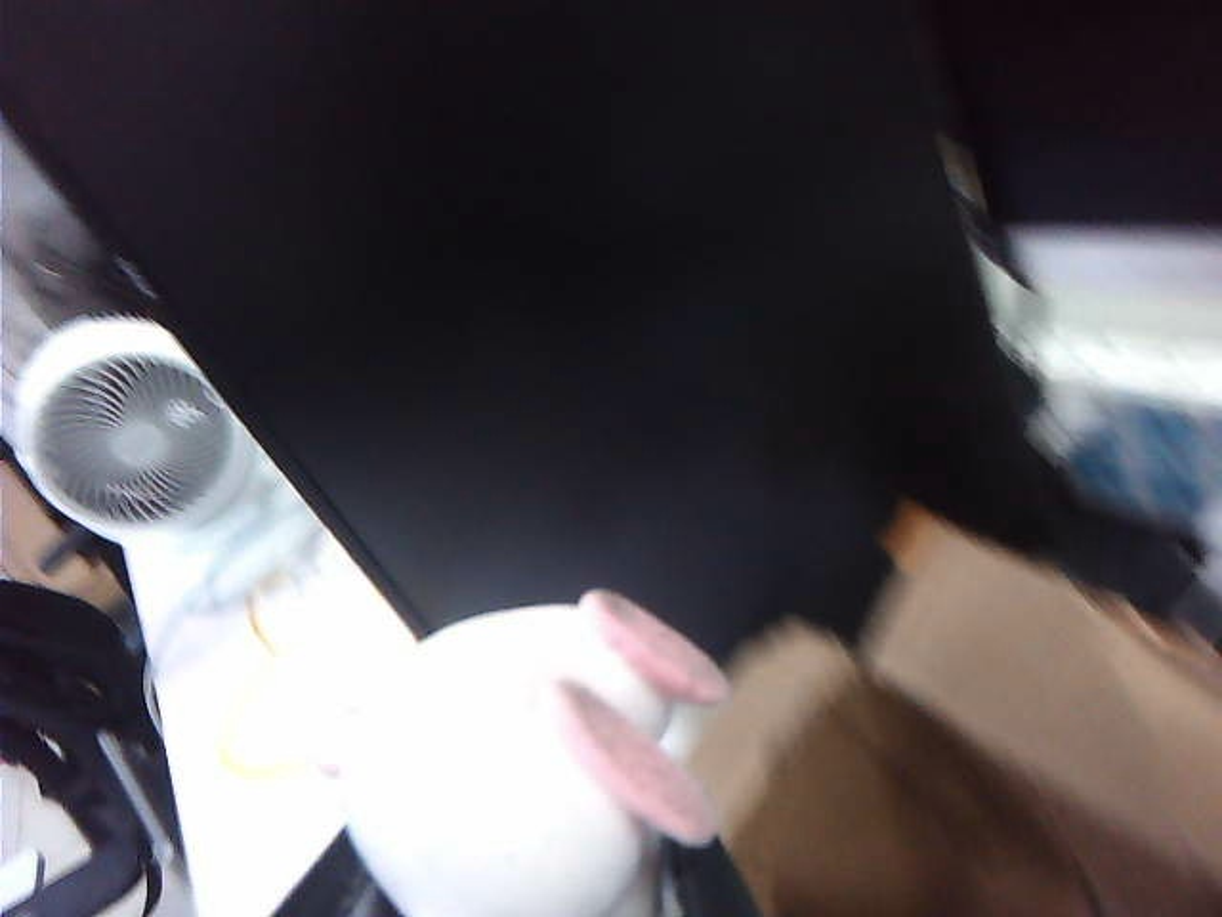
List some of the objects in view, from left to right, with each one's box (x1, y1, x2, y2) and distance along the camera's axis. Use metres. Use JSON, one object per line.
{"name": "white fan", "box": [13, 317, 319, 592], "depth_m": 1.034}
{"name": "yellow cable", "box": [220, 598, 313, 779], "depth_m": 0.826}
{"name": "cardboard box", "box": [693, 527, 1222, 917], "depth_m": 0.255}

